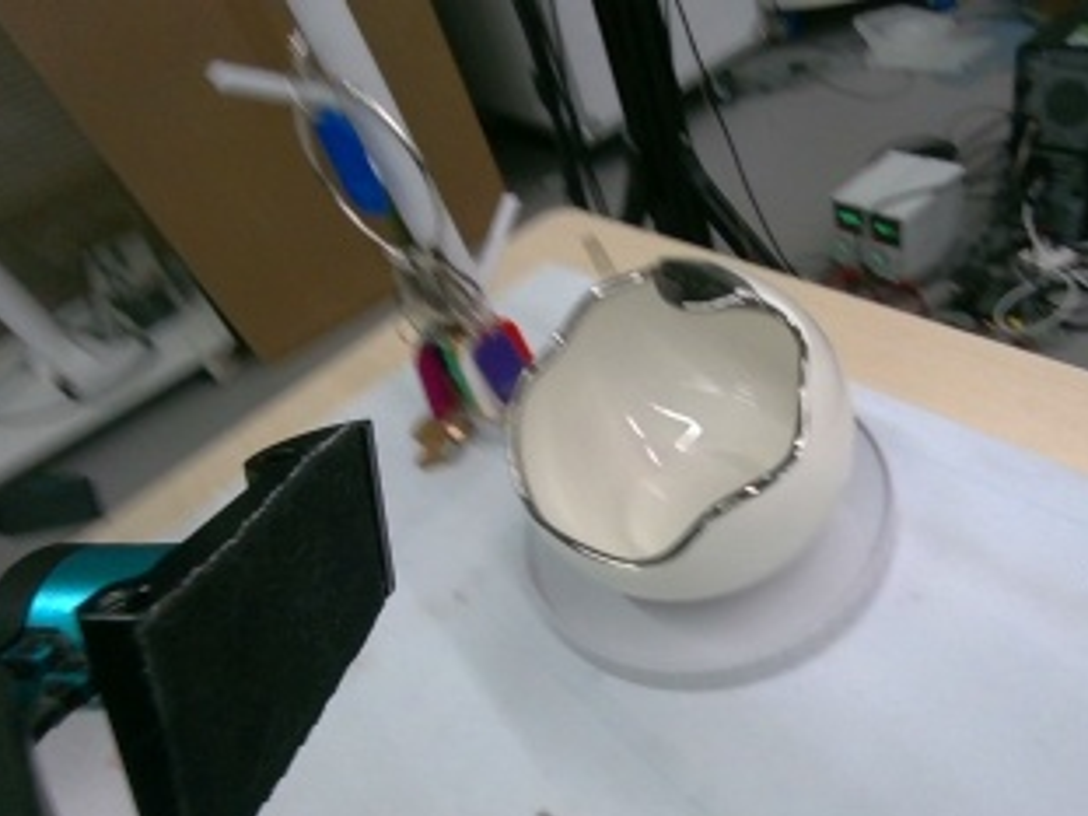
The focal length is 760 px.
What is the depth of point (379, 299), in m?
1.856
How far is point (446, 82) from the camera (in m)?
1.735
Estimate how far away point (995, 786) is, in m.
0.248
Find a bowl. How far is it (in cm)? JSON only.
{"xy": [680, 422], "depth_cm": 34.6}
